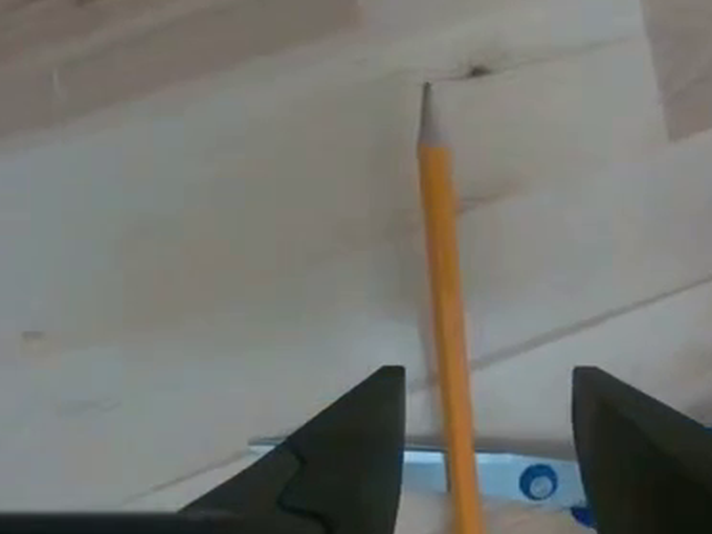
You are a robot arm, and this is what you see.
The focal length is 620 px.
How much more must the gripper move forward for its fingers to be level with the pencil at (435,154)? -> The pencil at (435,154): 2.7 in.
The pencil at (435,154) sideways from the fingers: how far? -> Best guess: 0.4 in to the left.
